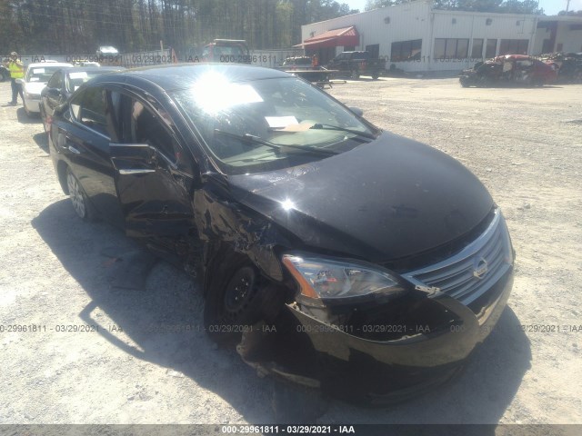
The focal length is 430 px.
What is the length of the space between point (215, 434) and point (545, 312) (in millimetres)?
2423

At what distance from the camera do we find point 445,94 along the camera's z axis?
1812 centimetres

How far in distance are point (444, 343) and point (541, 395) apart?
866 mm

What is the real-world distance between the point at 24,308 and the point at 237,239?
6.96 ft

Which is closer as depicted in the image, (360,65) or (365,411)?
(365,411)

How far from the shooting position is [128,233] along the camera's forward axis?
3.68 m

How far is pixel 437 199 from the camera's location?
2525 mm

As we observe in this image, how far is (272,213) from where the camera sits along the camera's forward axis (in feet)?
7.50

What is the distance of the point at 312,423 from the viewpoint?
7.39 feet

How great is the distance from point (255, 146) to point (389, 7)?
117ft

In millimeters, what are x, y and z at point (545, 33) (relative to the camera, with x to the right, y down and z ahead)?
(24431, -17788, 40969)

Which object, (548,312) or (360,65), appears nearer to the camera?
(548,312)

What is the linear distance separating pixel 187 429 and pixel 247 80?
8.68 feet

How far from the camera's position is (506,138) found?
28.1 feet

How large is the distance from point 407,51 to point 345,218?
34.7 metres

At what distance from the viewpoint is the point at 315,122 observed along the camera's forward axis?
3.45 m

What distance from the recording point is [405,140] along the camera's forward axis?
3531mm

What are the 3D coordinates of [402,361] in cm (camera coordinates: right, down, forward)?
(52, 68, 200)

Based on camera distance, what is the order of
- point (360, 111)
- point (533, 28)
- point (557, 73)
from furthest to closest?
point (533, 28) > point (557, 73) > point (360, 111)

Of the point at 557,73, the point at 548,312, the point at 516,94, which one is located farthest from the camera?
the point at 557,73

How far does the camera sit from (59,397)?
2.50 metres

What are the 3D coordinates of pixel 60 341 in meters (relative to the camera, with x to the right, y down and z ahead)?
(-1.61, 0.87, 2.98)

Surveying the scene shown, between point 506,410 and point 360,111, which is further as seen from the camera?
point 360,111
